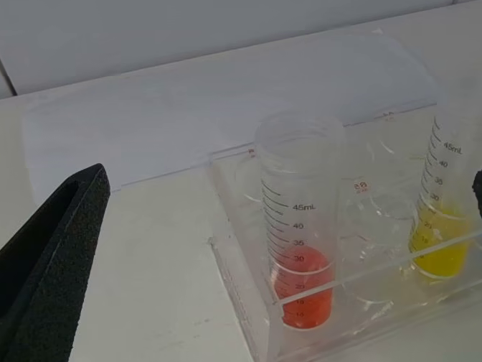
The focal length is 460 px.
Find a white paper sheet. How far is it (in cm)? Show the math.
Pixel: (142, 123)
Opposite edges: (25, 156), (409, 53)
Size in the image = sqrt((409 - 25)^2 + (156 - 53)^2) = 398 px
True size ≈ 30.6 cm
Distance from the camera = focal length * true size / size in the image = 460 * 30.6 / 398 = 35.4 cm
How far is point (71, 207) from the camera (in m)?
0.098
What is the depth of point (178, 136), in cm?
32.3
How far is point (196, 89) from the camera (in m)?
0.353
